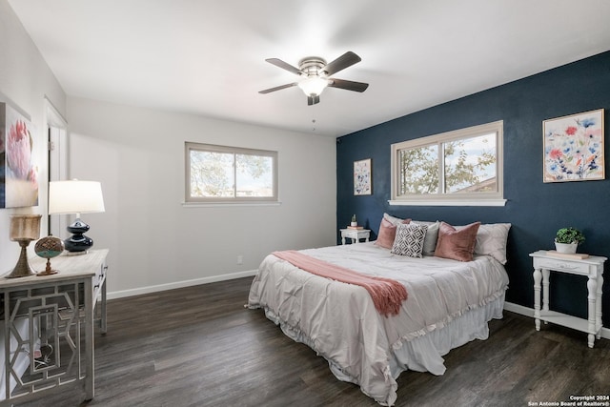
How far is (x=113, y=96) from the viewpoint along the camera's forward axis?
3.39 meters

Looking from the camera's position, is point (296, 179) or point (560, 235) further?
point (296, 179)

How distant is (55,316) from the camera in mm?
1669

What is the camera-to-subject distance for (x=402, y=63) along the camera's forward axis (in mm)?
2617

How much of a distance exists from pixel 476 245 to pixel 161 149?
4132mm

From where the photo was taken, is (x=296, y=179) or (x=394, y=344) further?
(x=296, y=179)

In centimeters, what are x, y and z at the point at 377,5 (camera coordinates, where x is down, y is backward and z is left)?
(-129, -184, -47)

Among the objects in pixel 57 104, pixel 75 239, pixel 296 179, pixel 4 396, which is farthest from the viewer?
pixel 296 179

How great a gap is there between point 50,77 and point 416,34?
3.33 meters

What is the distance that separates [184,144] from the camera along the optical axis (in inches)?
160

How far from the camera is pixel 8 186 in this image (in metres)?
1.68

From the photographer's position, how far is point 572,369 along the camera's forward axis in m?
2.04

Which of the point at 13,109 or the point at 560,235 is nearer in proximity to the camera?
the point at 13,109

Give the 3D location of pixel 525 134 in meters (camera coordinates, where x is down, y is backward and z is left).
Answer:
(-0.73, -2.99, -2.34)

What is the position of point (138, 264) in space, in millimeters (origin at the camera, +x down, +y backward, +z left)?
(806, -3725, 2197)

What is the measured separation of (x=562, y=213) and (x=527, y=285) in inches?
32.7

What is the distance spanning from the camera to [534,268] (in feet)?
8.83

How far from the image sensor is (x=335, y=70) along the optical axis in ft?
7.39

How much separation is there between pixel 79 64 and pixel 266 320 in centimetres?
303

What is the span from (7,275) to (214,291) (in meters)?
2.40

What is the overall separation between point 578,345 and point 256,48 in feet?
12.0

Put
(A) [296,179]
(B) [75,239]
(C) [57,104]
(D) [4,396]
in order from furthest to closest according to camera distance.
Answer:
(A) [296,179], (C) [57,104], (B) [75,239], (D) [4,396]

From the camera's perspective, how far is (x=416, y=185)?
165 inches
